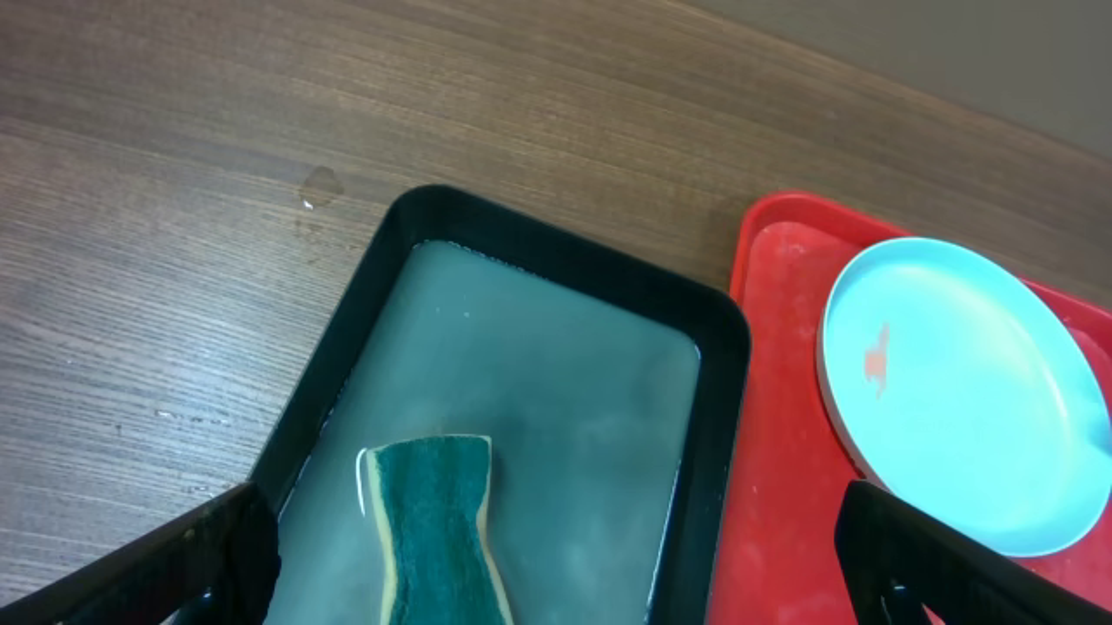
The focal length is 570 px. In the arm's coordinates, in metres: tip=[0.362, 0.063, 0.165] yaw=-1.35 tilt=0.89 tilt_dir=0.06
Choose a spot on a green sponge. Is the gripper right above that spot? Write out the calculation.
Green sponge: at (435, 519)
Going straight down, the gripper lands at: (481, 542)
Gap right in the picture ≈ -0.019 m
Gap up in the picture ≈ 0.008 m
Picture right, in the arm's axes = (cos(yaw), sin(yaw)) = (cos(-1.35), sin(-1.35)) = (0.219, -0.976)
Picture up, in the arm's axes = (-sin(yaw), cos(yaw)) = (0.976, 0.219)
Move = gap right × picture right + gap up × picture up = -0.019 × (0.219, -0.976) + 0.008 × (0.976, 0.219) = (0.004, 0.020) m
Target = tip + move = (0.362, 0.063) + (0.004, 0.020) = (0.366, 0.083) m
Length of the move = √(0.004² + 0.020²) = 0.02040 m
Lined up (within 0.02 m)? 0.02040 ≥ 0.02, so no
